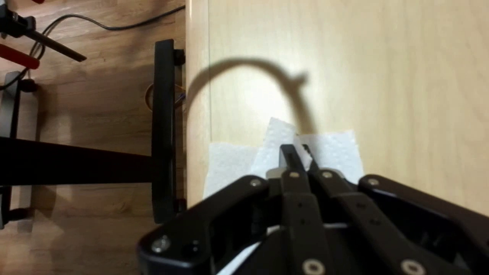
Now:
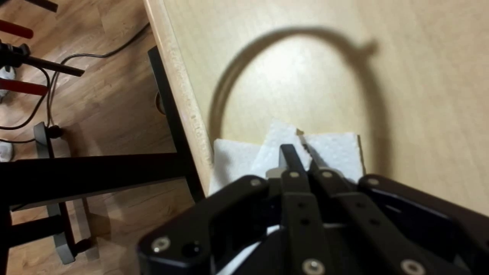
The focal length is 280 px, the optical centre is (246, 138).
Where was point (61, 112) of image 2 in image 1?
[42, 68]
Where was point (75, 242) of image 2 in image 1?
[10, 208]
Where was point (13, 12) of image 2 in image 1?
out of view
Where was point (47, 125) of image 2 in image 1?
[22, 76]
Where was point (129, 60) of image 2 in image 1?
[133, 42]
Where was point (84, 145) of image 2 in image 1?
[55, 110]
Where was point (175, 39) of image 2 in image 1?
[212, 122]
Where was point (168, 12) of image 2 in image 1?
[213, 90]
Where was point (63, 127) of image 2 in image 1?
[39, 84]
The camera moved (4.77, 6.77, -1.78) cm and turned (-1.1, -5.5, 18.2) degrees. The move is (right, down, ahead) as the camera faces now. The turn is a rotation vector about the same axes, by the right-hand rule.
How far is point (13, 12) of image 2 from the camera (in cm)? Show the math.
Same point in image 1: out of view, so can't triangulate
Estimated depth ≈ 153.7 cm
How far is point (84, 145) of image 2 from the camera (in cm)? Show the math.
Same point in image 1: (55, 110)
Lens distortion: small
With the camera's turn undone = (55, 110) rotated by (1.1, 5.5, -18.2) degrees = (92, 160)
Shift in y = 160 - 145 = 15 px
Pixels from centre = 160 - 138 = 22 px
Depth = (focal length * move down - pixels from centre * move ahead) / shift = (280 * 6.77 - 22 * (-1.78)) / 15 = (1895.6 - (-39.16)) / 15 = 1934.76 / 15 = 129.0 cm
